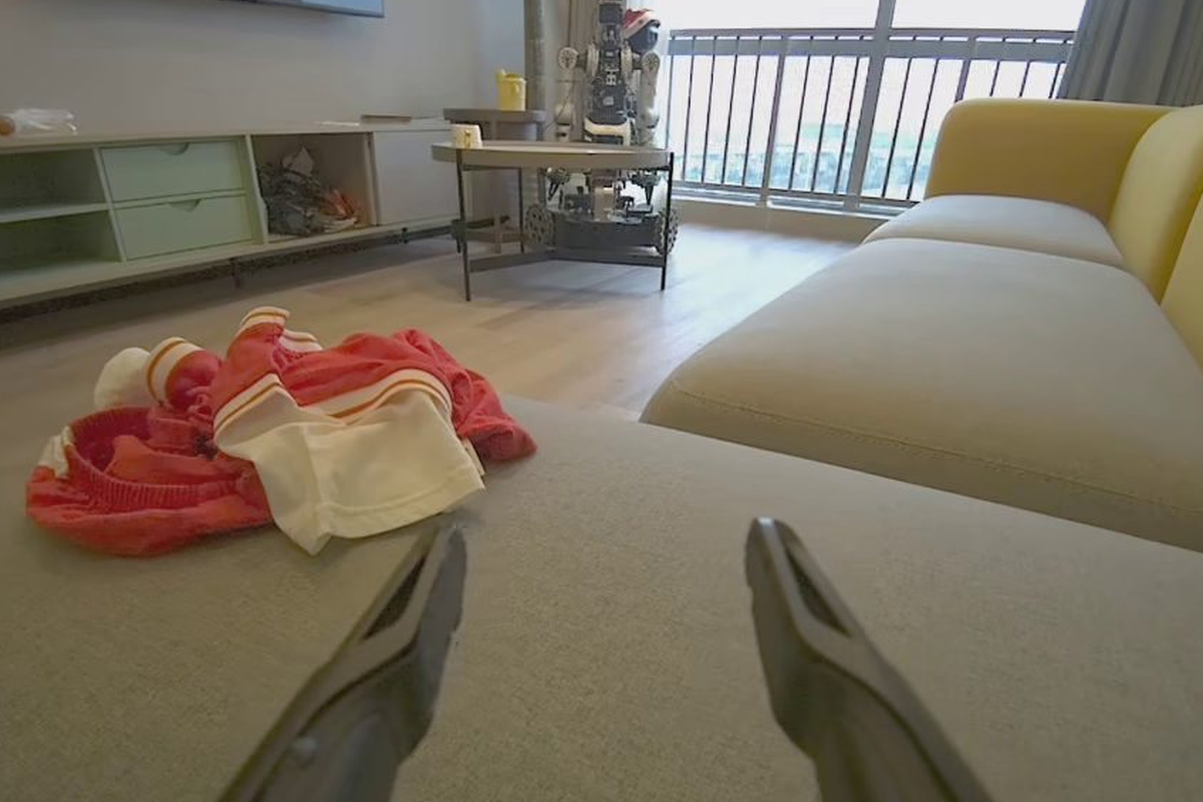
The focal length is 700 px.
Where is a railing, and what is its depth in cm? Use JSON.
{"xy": [803, 108], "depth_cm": 366.5}
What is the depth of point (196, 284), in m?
2.446
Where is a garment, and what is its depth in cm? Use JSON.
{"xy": [298, 435], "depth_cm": 36.2}
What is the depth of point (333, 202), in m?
2.534
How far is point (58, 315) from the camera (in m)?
2.068
